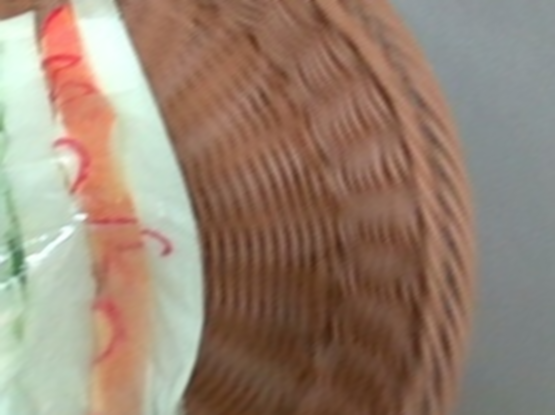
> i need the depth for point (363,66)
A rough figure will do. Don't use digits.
twenty-six centimetres
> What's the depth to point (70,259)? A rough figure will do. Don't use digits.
fifteen centimetres
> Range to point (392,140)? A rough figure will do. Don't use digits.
twenty-seven centimetres
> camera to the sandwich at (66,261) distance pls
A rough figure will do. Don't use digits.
fifteen centimetres
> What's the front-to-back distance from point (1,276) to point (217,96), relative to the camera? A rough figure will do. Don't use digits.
sixteen centimetres
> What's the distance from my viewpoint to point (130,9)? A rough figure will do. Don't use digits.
thirty centimetres
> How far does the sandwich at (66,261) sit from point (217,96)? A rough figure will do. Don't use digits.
sixteen centimetres
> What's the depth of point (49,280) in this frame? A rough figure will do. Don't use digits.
fifteen centimetres
